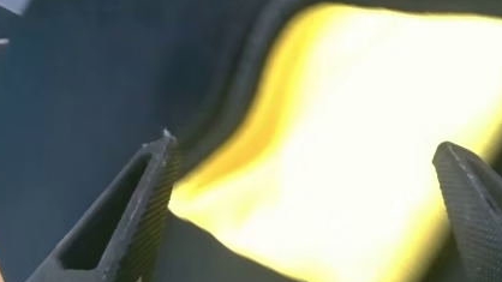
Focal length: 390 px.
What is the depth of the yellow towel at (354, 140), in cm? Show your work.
Actual size ≈ 15.3 cm
Edge pixels: (275, 269), (432, 14)
Size in the image = √((432 - 275)² + (269 - 14)²) = 299 px
Distance from the camera = focal length · actual size / size in the image = 390 · 15.3 / 299 = 20.0 cm
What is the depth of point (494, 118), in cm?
16.8
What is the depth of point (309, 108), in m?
0.218
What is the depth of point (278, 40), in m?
0.226
